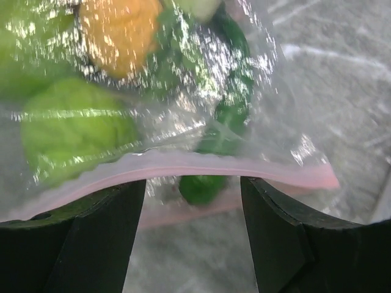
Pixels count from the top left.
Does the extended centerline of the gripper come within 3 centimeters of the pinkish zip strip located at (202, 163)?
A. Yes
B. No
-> A
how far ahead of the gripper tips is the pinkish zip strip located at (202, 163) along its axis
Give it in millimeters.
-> 17 millimeters
